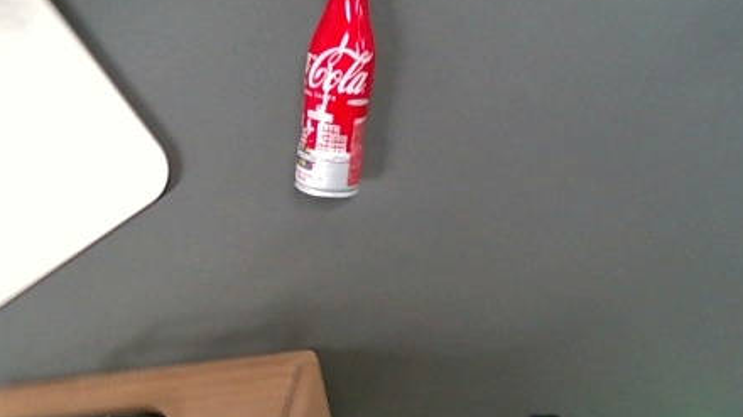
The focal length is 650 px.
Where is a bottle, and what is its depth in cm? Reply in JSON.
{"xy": [340, 61], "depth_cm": 46.8}
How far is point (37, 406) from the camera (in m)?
0.558
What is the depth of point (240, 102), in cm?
52.7
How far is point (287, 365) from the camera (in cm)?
55.9
